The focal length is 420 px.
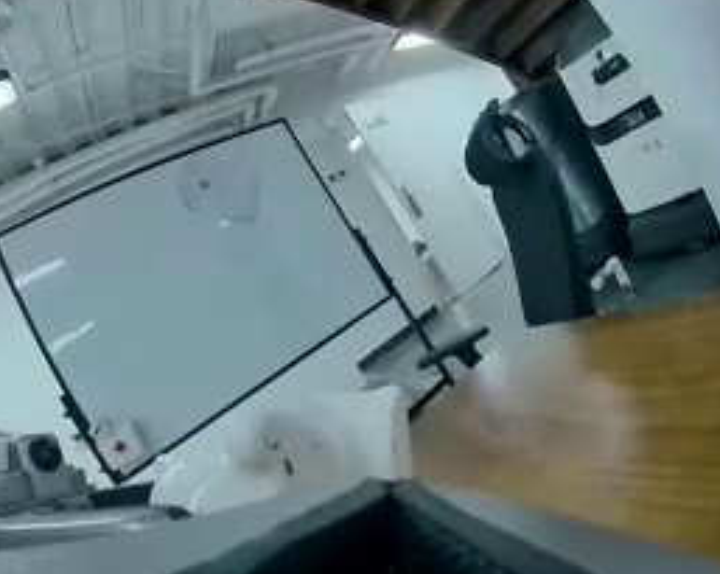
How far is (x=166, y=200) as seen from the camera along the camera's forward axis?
148.4cm

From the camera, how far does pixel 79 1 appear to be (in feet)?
5.566

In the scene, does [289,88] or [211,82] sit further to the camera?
[289,88]

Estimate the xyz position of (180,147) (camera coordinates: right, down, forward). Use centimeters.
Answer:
(-141.5, -108.4, 311.0)

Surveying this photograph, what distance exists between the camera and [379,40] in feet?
10.605

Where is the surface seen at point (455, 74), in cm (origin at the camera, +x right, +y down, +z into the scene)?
(97.3, -222.5, 403.9)

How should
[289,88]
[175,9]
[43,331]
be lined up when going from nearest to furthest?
[43,331], [175,9], [289,88]

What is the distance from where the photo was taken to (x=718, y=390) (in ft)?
0.917

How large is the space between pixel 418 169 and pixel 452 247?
77.6 cm

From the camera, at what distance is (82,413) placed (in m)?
1.206

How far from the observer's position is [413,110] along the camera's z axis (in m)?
3.795

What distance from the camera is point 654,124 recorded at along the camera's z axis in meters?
1.414

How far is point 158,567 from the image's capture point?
0.061 meters

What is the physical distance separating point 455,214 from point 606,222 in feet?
6.596

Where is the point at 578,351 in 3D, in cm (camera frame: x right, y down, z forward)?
(28.8, 8.8, 51.6)

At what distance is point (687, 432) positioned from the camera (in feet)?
0.879

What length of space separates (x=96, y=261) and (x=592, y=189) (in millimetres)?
2140

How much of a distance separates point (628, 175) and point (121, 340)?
6.829 feet

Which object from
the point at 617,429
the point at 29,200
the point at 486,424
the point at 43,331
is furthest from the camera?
the point at 29,200

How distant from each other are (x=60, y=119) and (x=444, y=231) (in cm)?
310.0

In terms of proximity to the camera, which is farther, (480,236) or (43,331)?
(480,236)

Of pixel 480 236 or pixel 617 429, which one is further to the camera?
pixel 480 236

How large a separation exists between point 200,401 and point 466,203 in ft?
10.280
